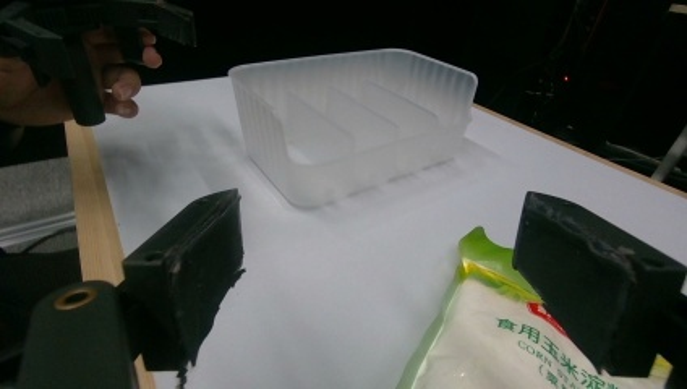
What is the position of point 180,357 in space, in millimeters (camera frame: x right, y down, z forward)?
(-28, 28, 61)

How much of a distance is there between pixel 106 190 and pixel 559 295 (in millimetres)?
366

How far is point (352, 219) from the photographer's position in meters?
0.310

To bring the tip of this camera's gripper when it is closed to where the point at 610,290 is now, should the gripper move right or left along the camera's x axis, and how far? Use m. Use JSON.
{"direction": "right", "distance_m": 0.038}

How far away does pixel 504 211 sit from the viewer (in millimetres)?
334

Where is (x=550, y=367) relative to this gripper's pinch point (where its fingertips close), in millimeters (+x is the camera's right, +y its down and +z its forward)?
(95, 77, 61)

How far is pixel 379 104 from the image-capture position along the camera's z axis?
0.415 metres

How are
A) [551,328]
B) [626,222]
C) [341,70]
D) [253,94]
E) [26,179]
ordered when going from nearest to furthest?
[551,328], [253,94], [626,222], [341,70], [26,179]

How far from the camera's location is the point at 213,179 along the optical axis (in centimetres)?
34.7

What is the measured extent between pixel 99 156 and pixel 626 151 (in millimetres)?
2168

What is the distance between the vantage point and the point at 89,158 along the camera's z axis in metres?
0.366

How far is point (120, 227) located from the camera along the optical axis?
28.3 cm

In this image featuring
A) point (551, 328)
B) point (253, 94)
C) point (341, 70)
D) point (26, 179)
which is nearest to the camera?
point (551, 328)

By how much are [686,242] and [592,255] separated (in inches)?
14.25

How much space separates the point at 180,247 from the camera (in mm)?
61

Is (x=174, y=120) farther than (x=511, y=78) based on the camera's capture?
No

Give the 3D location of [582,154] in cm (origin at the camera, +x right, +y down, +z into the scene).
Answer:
(30.9, -5.2, 44.8)

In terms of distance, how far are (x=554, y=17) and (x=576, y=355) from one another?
172.4 cm

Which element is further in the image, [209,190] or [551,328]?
[209,190]

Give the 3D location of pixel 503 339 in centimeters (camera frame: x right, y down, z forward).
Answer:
(8.6, 7.7, 18.7)

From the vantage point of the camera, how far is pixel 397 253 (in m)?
0.280

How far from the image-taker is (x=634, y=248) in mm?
62

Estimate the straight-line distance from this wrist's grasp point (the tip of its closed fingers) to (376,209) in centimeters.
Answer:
21.3

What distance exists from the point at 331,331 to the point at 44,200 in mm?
1541

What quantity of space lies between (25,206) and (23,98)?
1322 mm

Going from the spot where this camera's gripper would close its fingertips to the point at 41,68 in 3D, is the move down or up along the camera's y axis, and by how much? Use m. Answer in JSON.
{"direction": "up", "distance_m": 0.080}
